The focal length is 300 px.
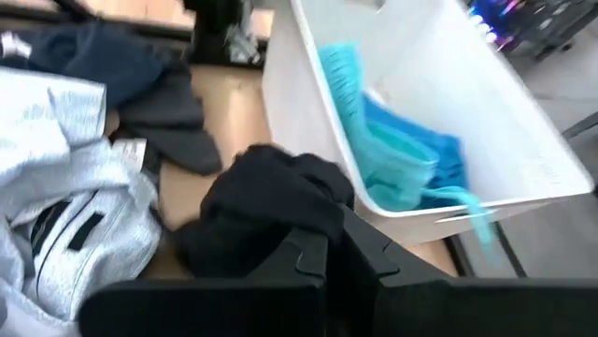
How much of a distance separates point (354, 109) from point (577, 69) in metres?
4.391

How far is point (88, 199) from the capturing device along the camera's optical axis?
318 millimetres

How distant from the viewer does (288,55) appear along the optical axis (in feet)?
1.221

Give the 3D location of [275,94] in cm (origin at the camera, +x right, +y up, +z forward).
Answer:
(-3.3, 11.0, 45.3)

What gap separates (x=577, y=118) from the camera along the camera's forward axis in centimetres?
278.8

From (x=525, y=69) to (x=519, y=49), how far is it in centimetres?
25.5

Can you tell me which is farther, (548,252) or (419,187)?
(548,252)

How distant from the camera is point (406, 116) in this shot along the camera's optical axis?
56.9 cm

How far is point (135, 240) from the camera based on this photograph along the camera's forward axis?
0.312 m

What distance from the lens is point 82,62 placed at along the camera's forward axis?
0.343m

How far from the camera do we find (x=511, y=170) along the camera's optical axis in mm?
393

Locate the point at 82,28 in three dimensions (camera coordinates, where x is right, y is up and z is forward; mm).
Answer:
(-261, 169, 364)

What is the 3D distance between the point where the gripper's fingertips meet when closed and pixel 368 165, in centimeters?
19.6

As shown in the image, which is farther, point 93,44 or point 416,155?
point 93,44

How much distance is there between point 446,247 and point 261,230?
1.610 feet

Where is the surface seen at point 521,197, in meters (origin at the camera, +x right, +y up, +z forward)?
(0.282, -0.037, 0.376)

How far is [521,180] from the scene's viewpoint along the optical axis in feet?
1.244

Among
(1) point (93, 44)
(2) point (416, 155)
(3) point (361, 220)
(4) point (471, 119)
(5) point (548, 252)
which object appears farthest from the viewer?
(5) point (548, 252)

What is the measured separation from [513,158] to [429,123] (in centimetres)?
15.6

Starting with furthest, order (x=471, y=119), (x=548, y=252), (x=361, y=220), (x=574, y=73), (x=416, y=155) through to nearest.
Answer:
(x=574, y=73)
(x=548, y=252)
(x=471, y=119)
(x=416, y=155)
(x=361, y=220)

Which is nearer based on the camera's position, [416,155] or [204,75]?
[416,155]

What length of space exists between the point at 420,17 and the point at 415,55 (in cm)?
6.8

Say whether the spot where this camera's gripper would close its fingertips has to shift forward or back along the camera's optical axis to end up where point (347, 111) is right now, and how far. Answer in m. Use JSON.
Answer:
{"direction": "forward", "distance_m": 0.200}

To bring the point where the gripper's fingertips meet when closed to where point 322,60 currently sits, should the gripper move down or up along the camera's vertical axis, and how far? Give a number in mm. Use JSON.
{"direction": "up", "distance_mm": 137}

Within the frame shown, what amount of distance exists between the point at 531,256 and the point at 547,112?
1.596 meters

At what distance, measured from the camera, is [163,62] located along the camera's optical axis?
0.430 meters

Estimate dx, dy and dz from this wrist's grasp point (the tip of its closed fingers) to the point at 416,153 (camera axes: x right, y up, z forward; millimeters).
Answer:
(105, 33, 183)
